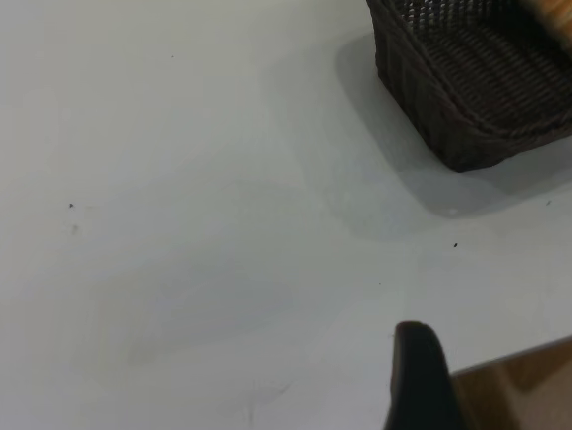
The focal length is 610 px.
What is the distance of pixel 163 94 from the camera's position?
1.726 feet

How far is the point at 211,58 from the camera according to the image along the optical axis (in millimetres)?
545

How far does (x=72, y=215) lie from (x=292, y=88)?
0.687 feet

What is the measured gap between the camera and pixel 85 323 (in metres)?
0.433

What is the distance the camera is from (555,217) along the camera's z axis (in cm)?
47.4

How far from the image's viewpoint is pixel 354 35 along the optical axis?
559 millimetres

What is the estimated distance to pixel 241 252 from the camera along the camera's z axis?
45.8 cm

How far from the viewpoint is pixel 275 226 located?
18.44 inches

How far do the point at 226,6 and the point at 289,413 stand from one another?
37.0 centimetres

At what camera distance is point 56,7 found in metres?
0.568

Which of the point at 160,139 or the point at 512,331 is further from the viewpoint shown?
the point at 160,139

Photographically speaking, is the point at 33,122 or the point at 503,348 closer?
the point at 503,348

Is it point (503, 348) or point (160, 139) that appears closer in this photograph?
point (503, 348)

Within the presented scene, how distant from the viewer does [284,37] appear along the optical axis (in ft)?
1.830

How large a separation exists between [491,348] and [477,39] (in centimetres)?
27.4

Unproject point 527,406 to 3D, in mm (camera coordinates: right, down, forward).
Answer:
(166, 132, 417)

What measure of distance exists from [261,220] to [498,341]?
194mm

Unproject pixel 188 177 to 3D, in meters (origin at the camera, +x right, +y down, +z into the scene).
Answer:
(-0.077, -0.030, 0.489)

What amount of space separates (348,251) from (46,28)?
1.108 ft

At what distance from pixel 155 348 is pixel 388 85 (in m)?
0.285

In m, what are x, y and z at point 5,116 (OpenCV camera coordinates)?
(-0.229, -0.081, 0.514)
